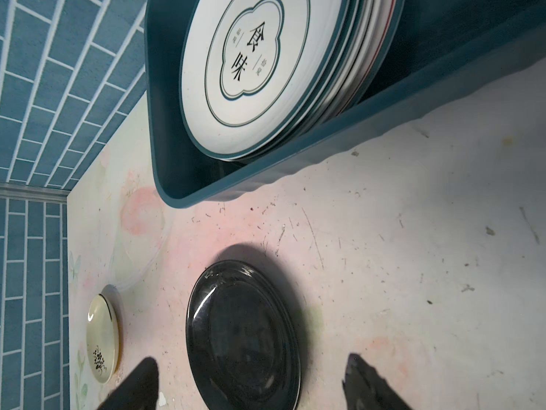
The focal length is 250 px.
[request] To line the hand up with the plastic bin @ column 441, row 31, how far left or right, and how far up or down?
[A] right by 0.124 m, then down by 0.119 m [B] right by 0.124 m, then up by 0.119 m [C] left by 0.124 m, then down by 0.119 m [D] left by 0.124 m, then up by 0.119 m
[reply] B
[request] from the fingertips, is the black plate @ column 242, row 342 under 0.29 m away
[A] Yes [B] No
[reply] A
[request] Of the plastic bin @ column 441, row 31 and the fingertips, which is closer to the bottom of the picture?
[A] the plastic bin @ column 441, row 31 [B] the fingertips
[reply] B
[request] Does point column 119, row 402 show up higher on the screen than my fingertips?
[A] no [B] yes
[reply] A
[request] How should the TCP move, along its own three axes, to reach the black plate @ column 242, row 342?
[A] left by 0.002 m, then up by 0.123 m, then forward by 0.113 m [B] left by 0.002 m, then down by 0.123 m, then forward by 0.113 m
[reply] B
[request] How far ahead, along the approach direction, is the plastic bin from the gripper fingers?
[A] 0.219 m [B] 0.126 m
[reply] B
